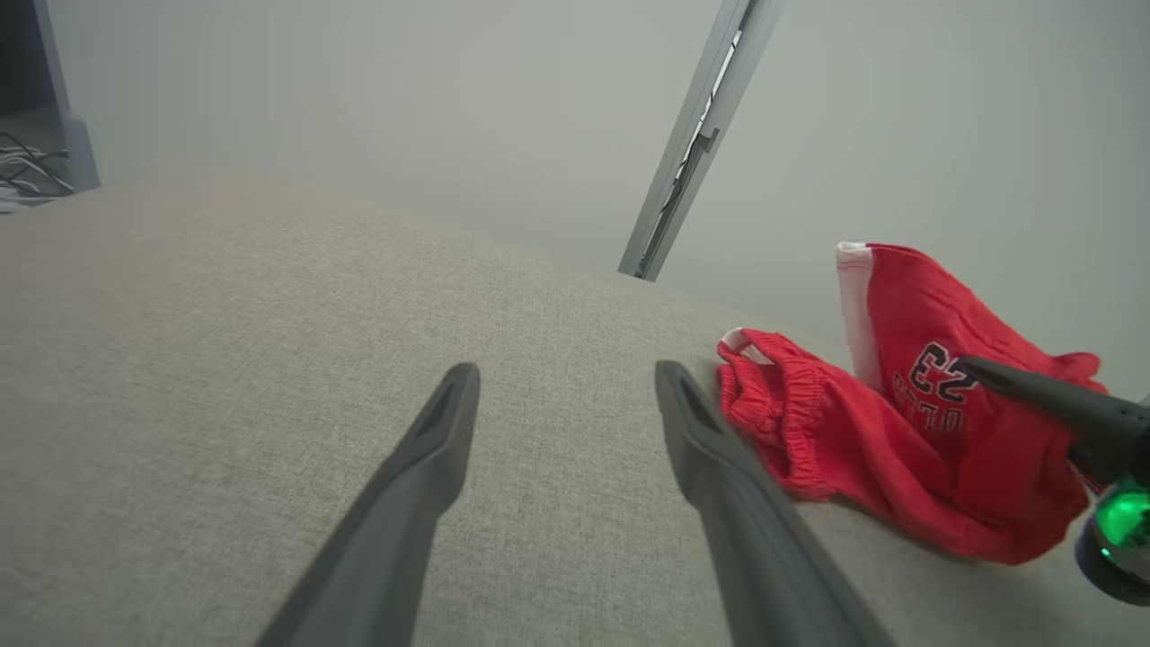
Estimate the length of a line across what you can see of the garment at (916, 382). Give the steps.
True span ≈ 14.5 cm
Opposite edges: (871, 514), (954, 276)
Apparent span = √((954 − 871)² + (514 − 276)²) = 252 px
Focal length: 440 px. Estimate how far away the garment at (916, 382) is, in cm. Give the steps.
Distance from the camera = focal length × true span / apparent span = 440 × 14.5 / 252 = 25.3 cm
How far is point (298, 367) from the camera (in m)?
0.218
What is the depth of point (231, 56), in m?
0.635
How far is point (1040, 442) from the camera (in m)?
0.203
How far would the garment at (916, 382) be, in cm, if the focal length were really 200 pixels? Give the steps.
Distance from the camera = focal length × true span / apparent span = 200 × 14.5 / 252 = 11.5 cm
